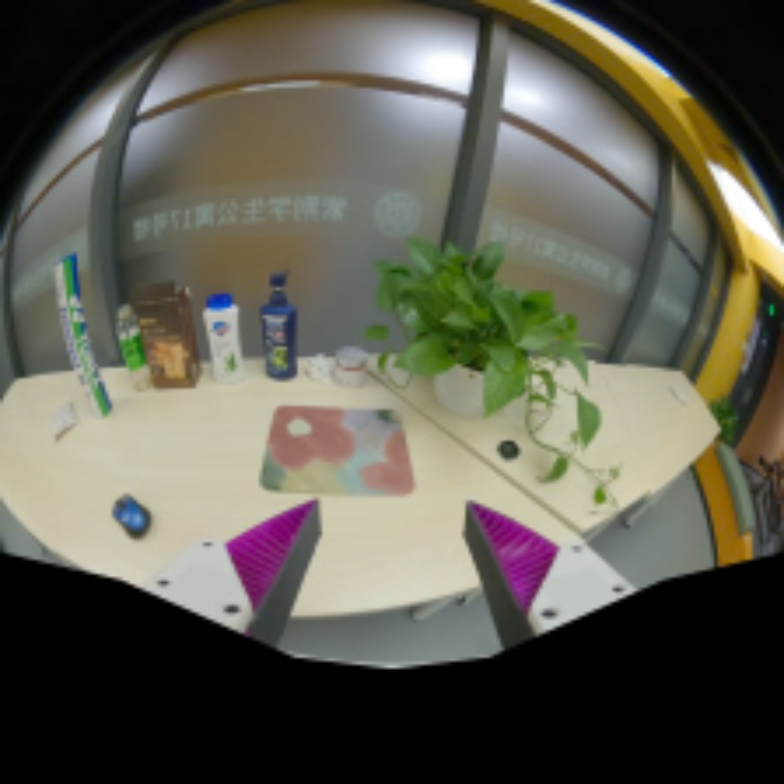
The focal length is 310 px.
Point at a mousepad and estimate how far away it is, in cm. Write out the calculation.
Pixel: (334, 446)
Edges: (267, 451), (407, 451)
Apparent size = 407 - 267 = 140 px
Physical size ≈ 25.5 cm
Depth = focal length · physical size / apparent size = 310 · 25.5 / 140 = 56.5 cm
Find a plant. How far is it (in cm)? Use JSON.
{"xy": [491, 334], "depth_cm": 53.5}
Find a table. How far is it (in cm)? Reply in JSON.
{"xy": [211, 526], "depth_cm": 36.5}
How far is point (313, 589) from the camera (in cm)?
33.1
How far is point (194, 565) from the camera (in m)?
0.076
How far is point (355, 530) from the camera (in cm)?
41.8
